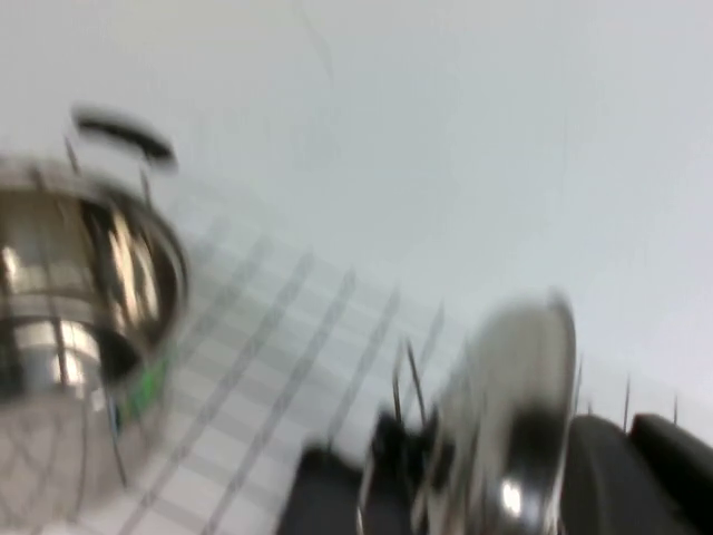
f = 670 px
From the viewpoint of this photo, pixel (57, 451) is 394 mm away.
Measured from the camera, pixel (640, 261) is 589 mm away.
Depth-wise, of pixel (598, 350) and pixel (108, 404), the nearer is pixel (108, 404).
Judging by eye, pixel (322, 62) is 548 mm from the camera.
Pixel (331, 489) is at a depth of 526 mm.
